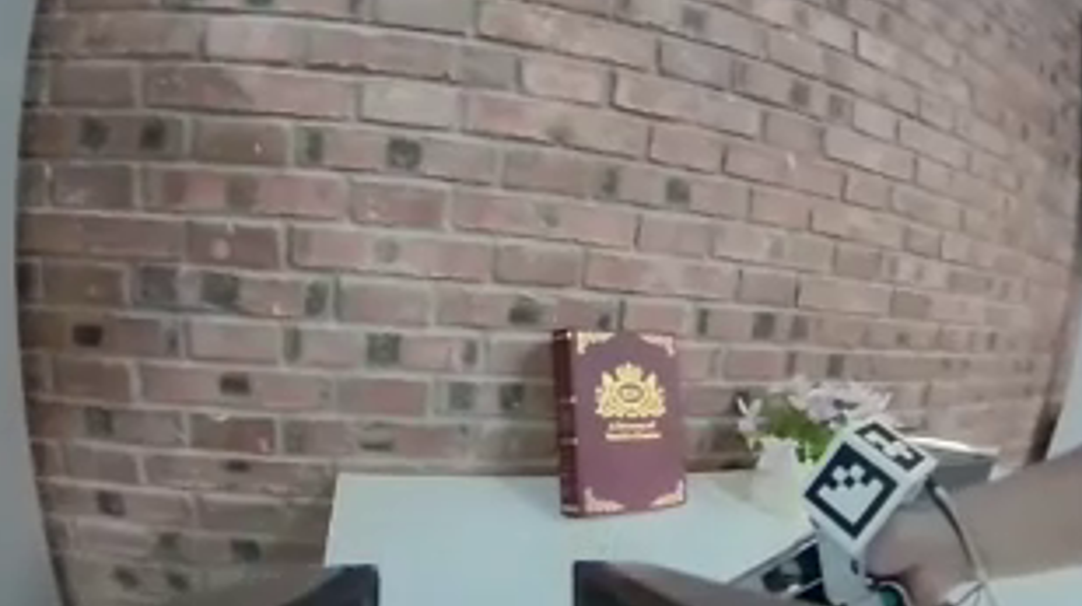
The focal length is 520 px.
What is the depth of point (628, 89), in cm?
63.4
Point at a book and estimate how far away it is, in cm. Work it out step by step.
Location: (621, 432)
Endpoints: (619, 334), (619, 513)
Span in the image = 513 − 334 = 179 px
Actual span ≈ 21.4 cm
Depth = focal length × actual span ÷ span in the image = 520 × 21.4 ÷ 179 = 62.2 cm
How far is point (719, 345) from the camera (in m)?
0.720
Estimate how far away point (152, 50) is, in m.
0.525
